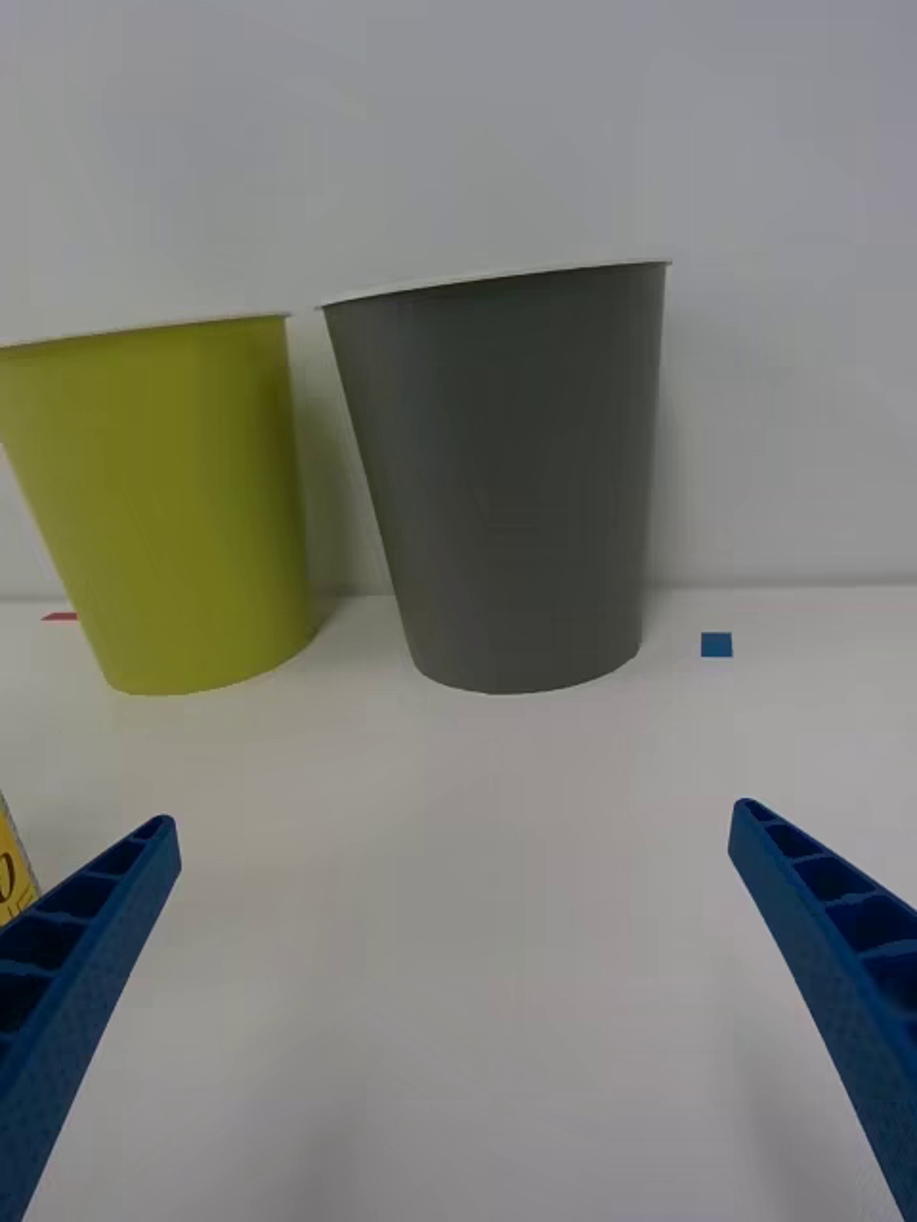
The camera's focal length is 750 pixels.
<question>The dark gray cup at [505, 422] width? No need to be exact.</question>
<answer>0.16 m</answer>
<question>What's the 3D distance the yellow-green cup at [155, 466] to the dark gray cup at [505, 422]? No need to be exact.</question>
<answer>0.21 m</answer>
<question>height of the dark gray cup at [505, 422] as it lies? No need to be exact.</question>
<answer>0.22 m</answer>
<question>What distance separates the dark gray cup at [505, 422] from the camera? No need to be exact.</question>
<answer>0.38 m</answer>
